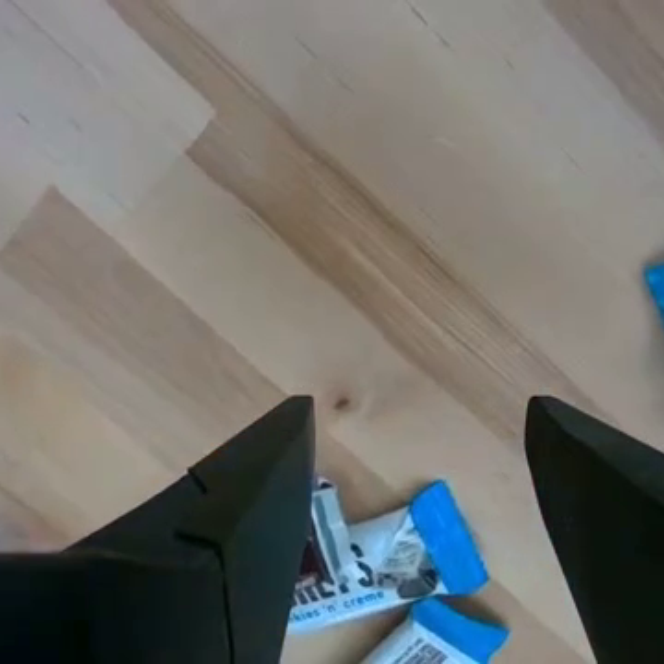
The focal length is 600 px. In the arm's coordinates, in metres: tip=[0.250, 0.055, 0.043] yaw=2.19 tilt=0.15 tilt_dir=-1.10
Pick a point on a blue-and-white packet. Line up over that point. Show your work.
Blue-and-white packet: at (388, 550)
Going straight down, the gripper lands at: (450, 338)
Gap right in the picture ≈ -0.015 m
Gap up in the picture ≈ -0.061 m
Picture right, in the arm's axes = (cos(yaw), sin(yaw)) = (cos(2.19), sin(2.19)) = (-0.580, 0.814)
Picture up, in the arm's axes = (-sin(yaw), cos(yaw)) = (-0.814, -0.580)
Move = gap right * picture right + gap up * picture up = -0.015 * (-0.580, 0.814) + (-0.061) * (-0.814, -0.580) = (0.058, 0.023) m
Target = tip + move = (0.250, 0.055) + (0.058, 0.023) = (0.308, 0.078) m
Distance to move = sqrt(0.058^2 + 0.023^2) = 0.062 m
Lined up to begin with (within 0.02 m)? 0.062 >= 0.02, so no
